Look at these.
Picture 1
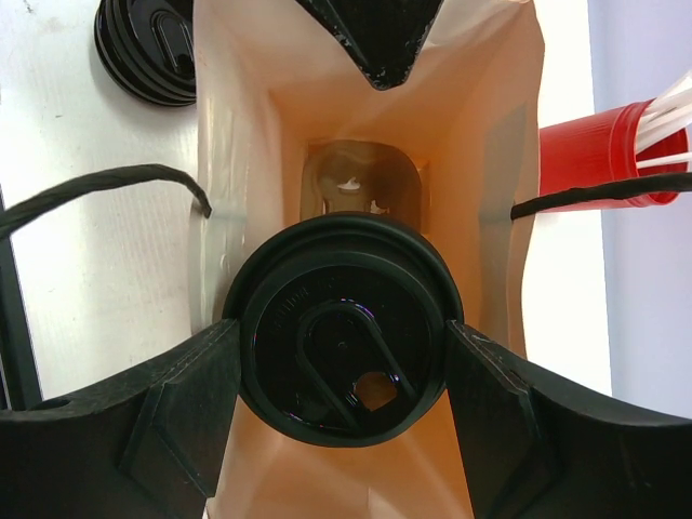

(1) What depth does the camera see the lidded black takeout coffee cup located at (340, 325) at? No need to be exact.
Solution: 14 cm.
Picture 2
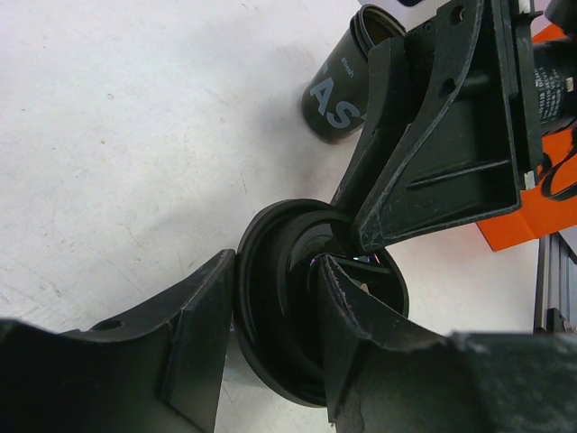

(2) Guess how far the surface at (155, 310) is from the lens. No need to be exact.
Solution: 8 cm.
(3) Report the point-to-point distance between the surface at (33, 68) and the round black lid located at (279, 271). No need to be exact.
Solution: 20 cm.
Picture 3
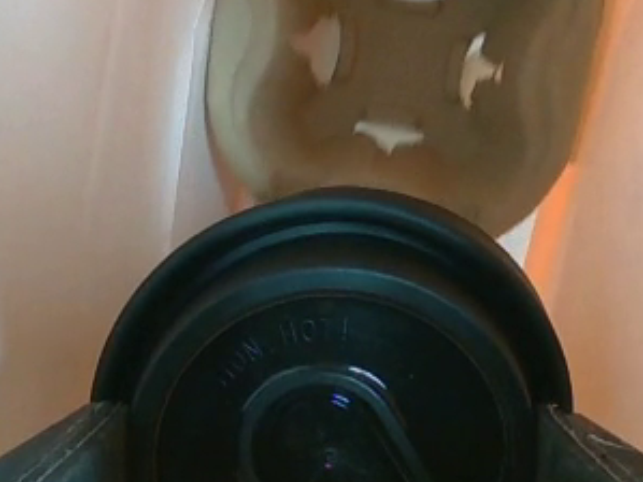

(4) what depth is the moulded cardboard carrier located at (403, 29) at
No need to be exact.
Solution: 26 cm.
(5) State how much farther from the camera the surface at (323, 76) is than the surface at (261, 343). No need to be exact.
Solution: 12 cm.
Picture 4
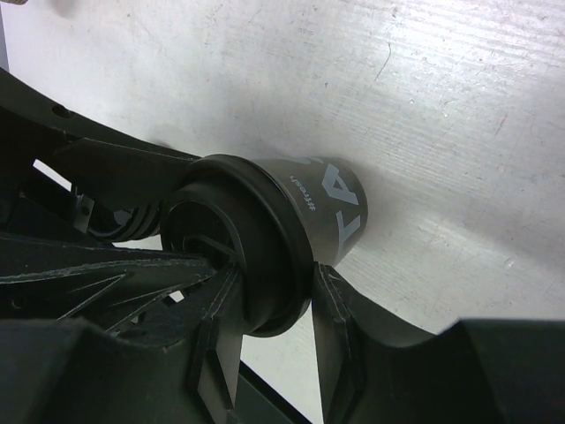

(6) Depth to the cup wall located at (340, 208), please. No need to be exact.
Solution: 18 cm.
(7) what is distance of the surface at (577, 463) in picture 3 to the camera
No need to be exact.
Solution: 12 cm.
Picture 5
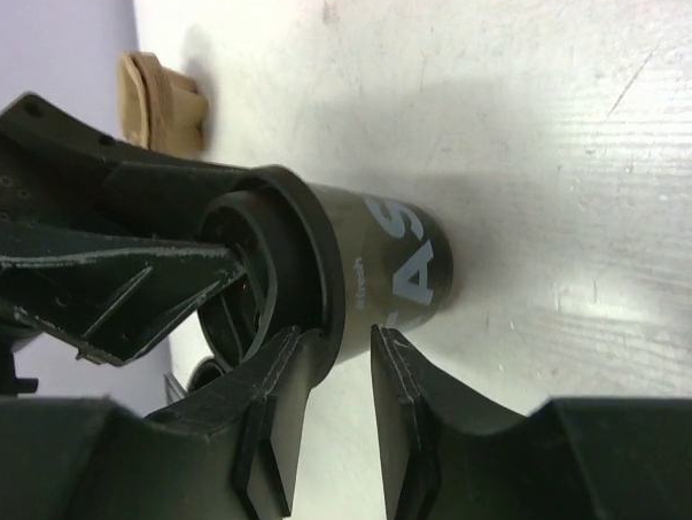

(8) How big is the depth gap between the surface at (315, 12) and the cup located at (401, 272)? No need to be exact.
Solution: 10 cm.
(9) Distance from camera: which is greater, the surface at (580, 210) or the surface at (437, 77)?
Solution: The surface at (437, 77).
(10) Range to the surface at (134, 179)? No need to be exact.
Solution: 20 cm.
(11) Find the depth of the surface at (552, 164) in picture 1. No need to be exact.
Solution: 47 cm.
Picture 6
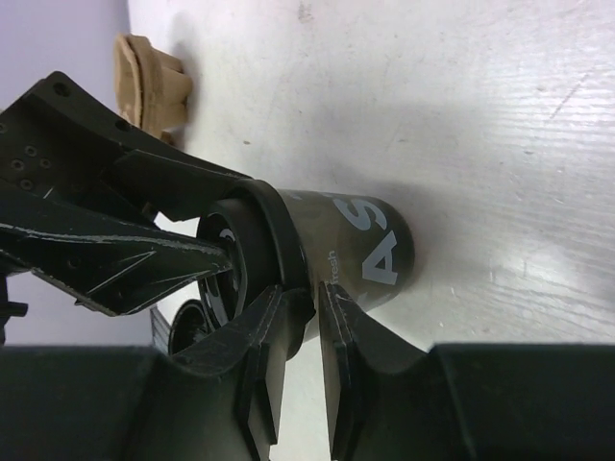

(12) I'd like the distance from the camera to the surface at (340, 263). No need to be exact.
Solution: 17 cm.
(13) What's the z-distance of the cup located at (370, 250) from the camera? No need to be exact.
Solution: 18 cm.
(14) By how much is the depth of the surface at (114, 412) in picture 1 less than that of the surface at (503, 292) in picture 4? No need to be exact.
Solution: 12 cm.
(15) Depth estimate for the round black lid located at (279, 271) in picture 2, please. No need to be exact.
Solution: 13 cm.
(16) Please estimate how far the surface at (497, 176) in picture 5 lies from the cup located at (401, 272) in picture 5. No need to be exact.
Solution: 6 cm.
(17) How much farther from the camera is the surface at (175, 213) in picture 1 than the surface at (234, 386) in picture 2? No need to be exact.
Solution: 13 cm.
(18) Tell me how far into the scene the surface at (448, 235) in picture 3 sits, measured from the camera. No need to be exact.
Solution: 14 cm.
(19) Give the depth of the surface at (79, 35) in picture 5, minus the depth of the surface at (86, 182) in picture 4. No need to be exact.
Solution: 44 cm.
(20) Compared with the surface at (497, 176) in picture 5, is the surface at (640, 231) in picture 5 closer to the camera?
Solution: Yes.
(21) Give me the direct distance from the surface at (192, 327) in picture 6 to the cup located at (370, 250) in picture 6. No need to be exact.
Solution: 31 cm.
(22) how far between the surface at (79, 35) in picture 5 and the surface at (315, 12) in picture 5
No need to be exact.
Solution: 52 cm.
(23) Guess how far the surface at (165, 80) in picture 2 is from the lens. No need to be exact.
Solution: 26 cm.
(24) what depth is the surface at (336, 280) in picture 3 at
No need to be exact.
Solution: 13 cm.
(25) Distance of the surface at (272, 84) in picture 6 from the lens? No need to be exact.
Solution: 31 cm.
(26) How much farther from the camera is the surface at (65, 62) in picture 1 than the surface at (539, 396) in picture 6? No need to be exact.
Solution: 28 cm.
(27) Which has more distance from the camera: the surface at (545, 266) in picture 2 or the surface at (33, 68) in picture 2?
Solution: The surface at (545, 266) in picture 2.
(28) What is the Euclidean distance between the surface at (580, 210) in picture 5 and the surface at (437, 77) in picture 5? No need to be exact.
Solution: 9 cm.
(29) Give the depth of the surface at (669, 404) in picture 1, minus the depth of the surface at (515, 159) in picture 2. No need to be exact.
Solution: 45 cm.
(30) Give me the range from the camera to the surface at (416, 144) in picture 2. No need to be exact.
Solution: 15 cm.
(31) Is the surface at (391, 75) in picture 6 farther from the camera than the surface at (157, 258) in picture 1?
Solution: No.
